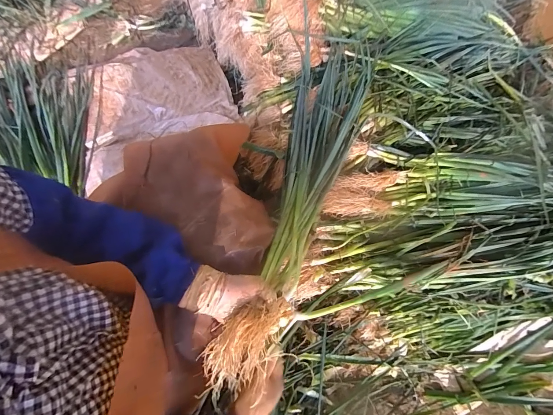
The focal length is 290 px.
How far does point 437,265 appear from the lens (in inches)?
26.29

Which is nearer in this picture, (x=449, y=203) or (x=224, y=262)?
(x=224, y=262)

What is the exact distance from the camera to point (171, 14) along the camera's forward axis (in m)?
1.10

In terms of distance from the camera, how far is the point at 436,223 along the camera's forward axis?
68.4cm

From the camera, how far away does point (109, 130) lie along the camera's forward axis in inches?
37.21

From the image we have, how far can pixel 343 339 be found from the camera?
713mm

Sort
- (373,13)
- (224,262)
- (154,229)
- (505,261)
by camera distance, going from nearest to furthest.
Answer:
(154,229) → (224,262) → (505,261) → (373,13)

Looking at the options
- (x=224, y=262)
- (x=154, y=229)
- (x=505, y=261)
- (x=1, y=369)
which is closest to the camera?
(x=1, y=369)

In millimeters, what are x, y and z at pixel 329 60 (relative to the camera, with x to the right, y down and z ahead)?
(140, -379, 754)

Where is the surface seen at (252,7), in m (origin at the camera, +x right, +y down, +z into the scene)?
(-0.059, -0.506, 0.750)

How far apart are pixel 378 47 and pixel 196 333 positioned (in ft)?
2.59

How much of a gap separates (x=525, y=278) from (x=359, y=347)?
449 millimetres

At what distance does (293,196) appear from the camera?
55.4 centimetres

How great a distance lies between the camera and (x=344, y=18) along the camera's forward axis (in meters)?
0.74

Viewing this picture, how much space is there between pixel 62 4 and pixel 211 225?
1.16 metres

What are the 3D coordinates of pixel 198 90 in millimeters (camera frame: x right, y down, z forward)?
(-243, -368, 940)

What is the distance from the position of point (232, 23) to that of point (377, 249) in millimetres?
683

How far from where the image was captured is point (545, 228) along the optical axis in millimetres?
701

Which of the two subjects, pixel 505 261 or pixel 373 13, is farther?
pixel 373 13

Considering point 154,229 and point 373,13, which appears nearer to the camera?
point 154,229

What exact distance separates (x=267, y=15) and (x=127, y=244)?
674mm

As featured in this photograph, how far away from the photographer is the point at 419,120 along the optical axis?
708mm

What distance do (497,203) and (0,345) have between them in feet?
2.90
